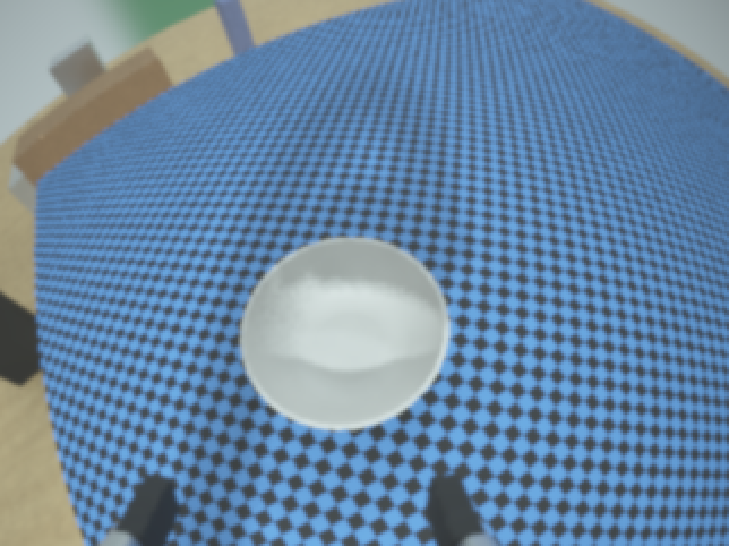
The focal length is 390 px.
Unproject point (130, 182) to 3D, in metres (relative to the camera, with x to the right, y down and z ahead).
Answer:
(-0.296, -0.128, 0.427)

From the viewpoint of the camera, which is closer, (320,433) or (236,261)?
(320,433)

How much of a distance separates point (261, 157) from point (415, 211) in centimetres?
18.7

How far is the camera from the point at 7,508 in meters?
0.869

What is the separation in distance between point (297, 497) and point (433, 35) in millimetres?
659

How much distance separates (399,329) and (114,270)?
11.83 inches

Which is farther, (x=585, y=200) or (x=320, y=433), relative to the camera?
(x=585, y=200)

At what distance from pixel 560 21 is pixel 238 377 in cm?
84.3

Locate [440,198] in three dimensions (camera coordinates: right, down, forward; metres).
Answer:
(0.071, -0.070, 0.353)

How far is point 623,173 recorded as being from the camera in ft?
1.192

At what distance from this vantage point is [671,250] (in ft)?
1.006

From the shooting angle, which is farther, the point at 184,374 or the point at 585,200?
the point at 585,200

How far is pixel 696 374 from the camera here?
24.0 cm

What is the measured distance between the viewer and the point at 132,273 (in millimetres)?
343

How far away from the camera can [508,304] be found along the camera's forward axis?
290mm

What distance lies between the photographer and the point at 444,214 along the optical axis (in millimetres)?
342

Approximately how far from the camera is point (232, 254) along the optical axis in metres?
0.339
